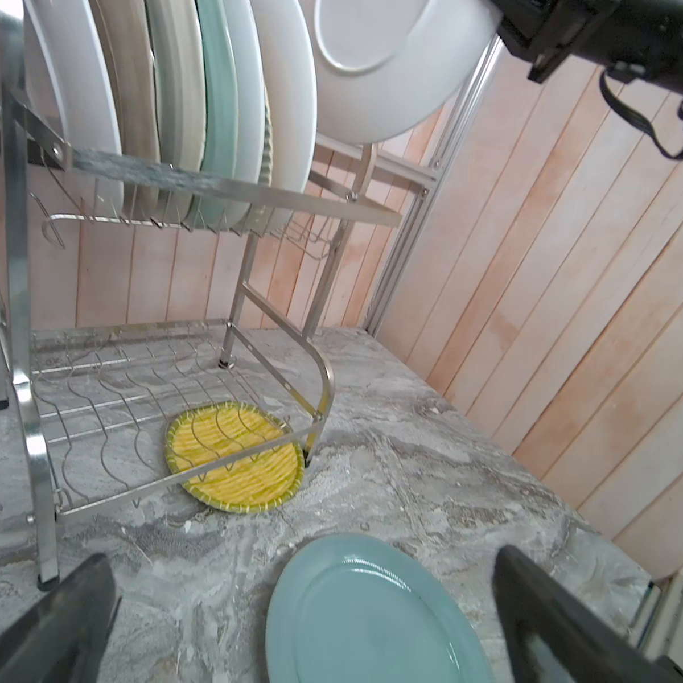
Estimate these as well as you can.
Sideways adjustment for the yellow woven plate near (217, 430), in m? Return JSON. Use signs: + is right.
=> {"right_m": -0.109}
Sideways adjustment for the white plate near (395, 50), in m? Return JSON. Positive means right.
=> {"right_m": 0.073}
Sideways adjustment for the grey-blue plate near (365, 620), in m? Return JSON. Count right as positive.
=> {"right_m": 0.066}
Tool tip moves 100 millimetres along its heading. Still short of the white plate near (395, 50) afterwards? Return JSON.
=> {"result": true}
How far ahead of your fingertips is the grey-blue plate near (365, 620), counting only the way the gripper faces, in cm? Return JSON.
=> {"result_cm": 17.0}
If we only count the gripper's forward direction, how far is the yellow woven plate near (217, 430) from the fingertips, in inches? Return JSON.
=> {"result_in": 14.0}
